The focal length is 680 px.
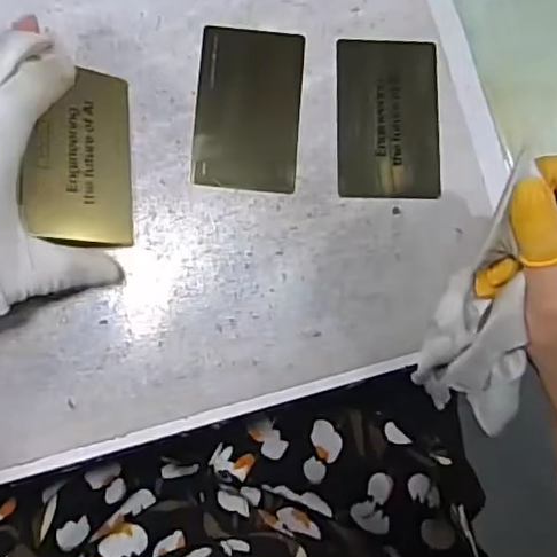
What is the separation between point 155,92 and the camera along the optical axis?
0.339 meters

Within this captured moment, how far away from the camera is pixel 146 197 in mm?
335

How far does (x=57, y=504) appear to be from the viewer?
1.363 feet

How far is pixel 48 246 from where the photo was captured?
0.967 feet

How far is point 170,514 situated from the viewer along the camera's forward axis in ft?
1.198

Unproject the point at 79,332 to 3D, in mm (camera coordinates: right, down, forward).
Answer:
(-95, 25, 328)

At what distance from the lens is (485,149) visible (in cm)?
35.3

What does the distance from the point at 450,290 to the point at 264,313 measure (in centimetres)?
9.2

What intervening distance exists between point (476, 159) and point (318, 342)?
12.6 centimetres

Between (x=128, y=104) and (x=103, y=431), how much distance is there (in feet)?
0.524

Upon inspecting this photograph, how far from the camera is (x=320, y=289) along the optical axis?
1.113 feet

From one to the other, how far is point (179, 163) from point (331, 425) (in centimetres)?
20.4

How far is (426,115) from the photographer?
351 millimetres

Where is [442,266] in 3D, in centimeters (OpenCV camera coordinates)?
(8.1, -0.7, 34.0)

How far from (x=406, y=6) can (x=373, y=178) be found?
98mm

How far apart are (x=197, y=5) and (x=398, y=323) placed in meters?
0.194

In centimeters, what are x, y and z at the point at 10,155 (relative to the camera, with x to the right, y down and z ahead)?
(-11.0, -5.2, 27.5)

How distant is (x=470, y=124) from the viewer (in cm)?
35.3
